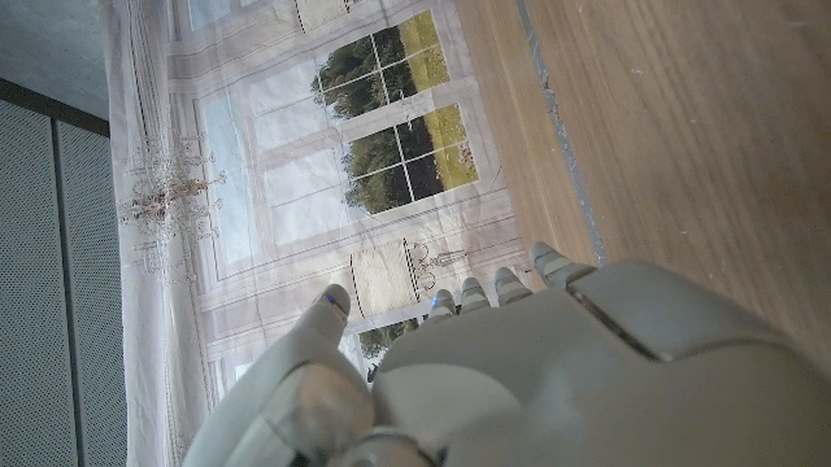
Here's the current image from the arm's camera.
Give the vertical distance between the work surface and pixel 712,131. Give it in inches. 0.0 in
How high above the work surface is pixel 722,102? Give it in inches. 0.0 in
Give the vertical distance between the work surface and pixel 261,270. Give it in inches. 19.3 in
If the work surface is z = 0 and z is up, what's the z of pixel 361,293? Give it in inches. 11.7 in
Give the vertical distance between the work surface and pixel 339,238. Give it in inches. 12.6 in
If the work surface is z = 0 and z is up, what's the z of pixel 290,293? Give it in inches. 17.1 in
